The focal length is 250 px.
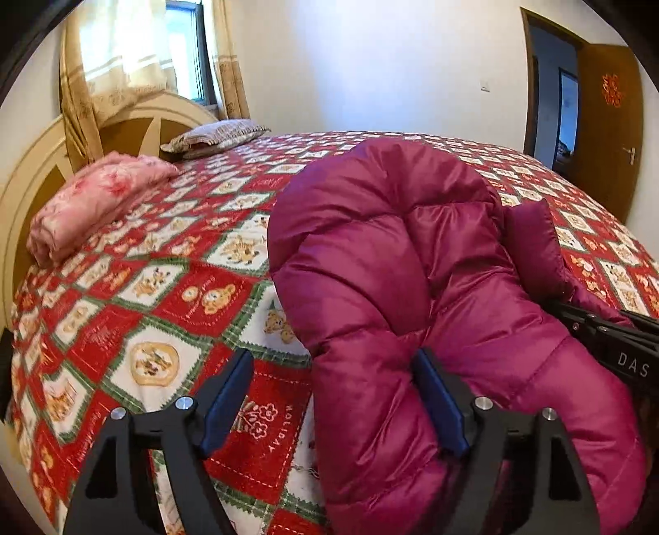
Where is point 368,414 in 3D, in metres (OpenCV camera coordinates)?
(0.013, 0.047, 0.082)

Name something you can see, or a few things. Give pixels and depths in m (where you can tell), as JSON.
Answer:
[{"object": "folded pink blanket", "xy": [91, 206]}, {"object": "headboard", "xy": [37, 173]}, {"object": "striped pillow", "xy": [218, 138], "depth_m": 1.051}, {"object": "magenta puffer jacket", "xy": [412, 264], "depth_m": 0.130}, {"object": "wooden door", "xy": [606, 124]}]

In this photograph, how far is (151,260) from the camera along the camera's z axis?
0.29 metres

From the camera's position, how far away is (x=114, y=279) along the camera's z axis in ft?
0.87

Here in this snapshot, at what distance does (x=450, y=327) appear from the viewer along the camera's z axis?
12.0 cm

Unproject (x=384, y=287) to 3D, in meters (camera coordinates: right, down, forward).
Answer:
(0.025, 0.002, 0.122)

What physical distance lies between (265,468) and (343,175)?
182mm

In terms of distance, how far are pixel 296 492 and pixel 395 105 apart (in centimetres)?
236.4

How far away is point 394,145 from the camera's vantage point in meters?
0.15

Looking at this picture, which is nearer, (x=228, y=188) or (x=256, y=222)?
(x=256, y=222)

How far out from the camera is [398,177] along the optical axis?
148mm

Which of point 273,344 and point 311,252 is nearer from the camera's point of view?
point 311,252

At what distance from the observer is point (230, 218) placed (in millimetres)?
381

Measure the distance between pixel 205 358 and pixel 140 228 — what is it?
1.425ft

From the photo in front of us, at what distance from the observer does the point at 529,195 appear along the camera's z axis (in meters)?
0.42

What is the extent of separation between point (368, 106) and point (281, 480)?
2355 millimetres

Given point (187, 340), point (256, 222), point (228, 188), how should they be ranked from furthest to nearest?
point (228, 188) → point (256, 222) → point (187, 340)

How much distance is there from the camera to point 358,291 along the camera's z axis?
0.389 feet
